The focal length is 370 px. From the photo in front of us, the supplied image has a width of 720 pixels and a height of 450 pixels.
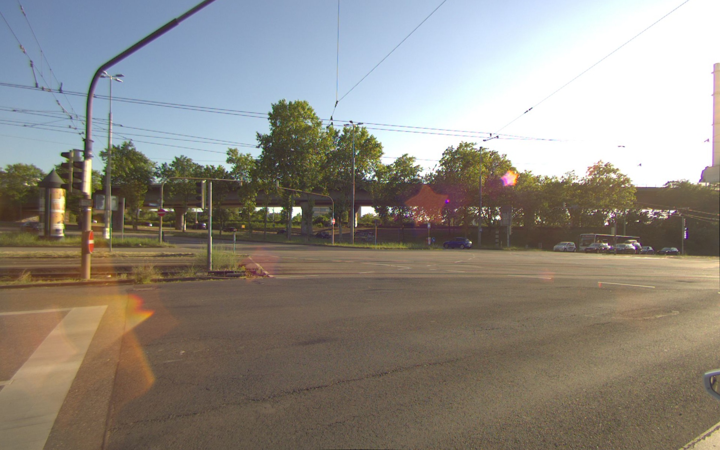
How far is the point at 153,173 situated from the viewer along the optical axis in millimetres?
74750

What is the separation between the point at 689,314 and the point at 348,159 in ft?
147

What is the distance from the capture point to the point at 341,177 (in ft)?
180

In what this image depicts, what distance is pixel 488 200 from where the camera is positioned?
6282cm

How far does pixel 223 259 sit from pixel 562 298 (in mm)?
12137

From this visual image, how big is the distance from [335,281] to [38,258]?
43.8 ft

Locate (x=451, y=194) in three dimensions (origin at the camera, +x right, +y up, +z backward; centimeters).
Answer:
(1576, 560, -6552)

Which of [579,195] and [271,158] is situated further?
[579,195]

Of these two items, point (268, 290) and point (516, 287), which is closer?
point (268, 290)

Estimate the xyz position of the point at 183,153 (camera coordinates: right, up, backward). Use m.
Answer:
(-34.65, 13.79, -71.23)

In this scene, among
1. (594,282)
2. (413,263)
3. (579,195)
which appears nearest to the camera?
(594,282)

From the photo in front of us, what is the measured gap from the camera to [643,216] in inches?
3101

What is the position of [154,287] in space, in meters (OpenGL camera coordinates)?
(-4.90, -1.34, -8.67)

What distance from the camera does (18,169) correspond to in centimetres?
7536

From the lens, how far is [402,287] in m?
9.70

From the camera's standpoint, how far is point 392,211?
7305 centimetres

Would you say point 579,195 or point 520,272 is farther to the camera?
point 579,195

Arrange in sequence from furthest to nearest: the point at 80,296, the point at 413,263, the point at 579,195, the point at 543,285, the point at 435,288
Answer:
the point at 579,195, the point at 413,263, the point at 543,285, the point at 435,288, the point at 80,296

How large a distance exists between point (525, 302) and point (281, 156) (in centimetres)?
3901

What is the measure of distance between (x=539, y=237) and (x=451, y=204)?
1948 cm

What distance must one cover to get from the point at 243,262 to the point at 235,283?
6.51 meters

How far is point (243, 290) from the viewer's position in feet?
27.8

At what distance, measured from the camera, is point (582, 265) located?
18.4 meters
